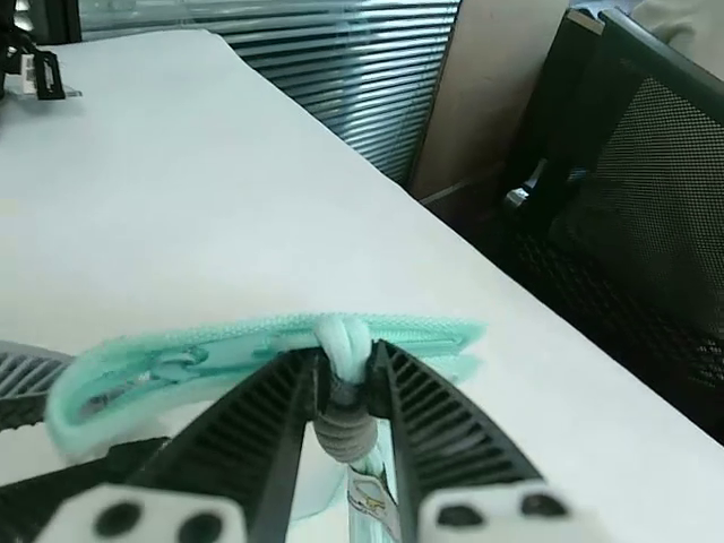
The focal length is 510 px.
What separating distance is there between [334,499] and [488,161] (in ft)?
3.892

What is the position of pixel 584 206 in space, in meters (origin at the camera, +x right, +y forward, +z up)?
(0.328, 0.795, 0.102)

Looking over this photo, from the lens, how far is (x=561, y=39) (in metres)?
1.209

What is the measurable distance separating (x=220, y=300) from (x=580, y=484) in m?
0.304

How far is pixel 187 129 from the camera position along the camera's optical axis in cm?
54.7

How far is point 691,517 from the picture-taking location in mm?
377

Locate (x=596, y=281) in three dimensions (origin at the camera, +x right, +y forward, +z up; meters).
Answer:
(0.356, 0.814, -0.015)

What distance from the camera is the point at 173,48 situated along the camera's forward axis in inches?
26.14

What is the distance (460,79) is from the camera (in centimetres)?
118.5

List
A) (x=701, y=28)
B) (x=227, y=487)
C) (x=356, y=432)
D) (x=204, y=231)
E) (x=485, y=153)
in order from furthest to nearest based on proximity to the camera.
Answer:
1. (x=485, y=153)
2. (x=701, y=28)
3. (x=204, y=231)
4. (x=356, y=432)
5. (x=227, y=487)

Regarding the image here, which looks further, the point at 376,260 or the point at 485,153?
the point at 485,153

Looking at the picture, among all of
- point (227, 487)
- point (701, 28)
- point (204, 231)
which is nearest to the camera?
point (227, 487)

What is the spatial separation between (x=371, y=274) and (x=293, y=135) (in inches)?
8.84

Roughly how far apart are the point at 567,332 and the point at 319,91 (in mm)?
686

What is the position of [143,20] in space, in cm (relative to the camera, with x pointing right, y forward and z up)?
(-29.6, 65.8, 32.3)

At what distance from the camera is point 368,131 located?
114.0 cm

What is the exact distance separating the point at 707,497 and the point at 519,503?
0.420m

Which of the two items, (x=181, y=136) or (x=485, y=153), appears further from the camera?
(x=485, y=153)

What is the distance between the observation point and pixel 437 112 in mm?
1259

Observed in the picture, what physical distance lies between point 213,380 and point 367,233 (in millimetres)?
366

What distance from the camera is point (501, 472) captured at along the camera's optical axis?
0.088 meters

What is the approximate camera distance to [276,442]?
3.73 inches

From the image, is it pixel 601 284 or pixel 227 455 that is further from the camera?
pixel 601 284
